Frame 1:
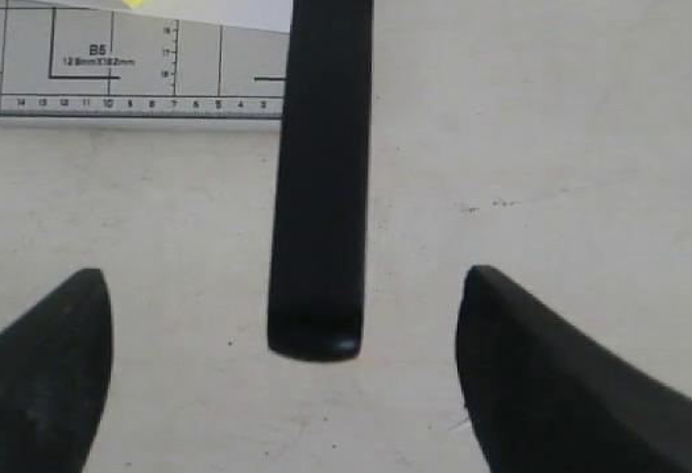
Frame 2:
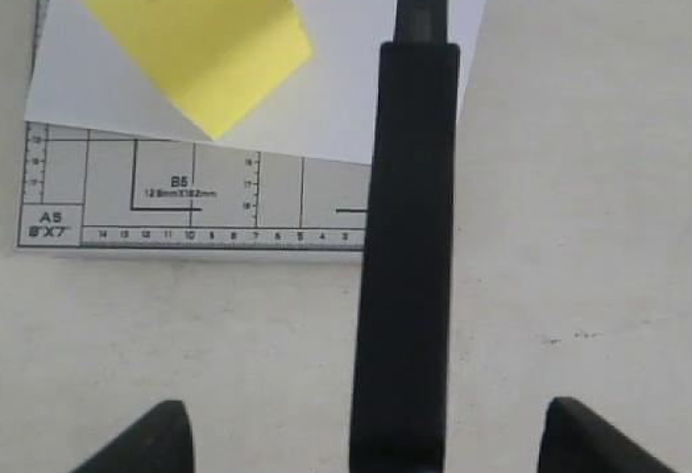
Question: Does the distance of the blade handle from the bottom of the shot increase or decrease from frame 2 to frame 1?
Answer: Increase

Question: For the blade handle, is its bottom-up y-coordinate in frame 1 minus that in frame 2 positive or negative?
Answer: Positive

